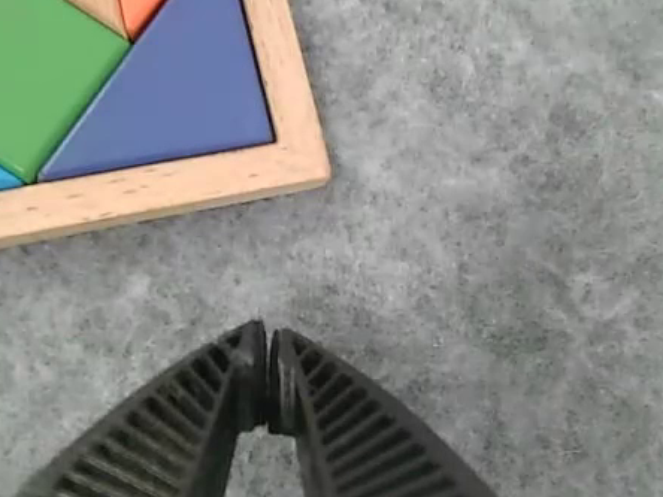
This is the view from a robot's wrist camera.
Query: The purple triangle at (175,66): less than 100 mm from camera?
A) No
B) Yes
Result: A) No
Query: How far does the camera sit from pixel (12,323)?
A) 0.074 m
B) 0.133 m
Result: B) 0.133 m
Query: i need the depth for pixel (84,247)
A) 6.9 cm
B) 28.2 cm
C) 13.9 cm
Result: C) 13.9 cm
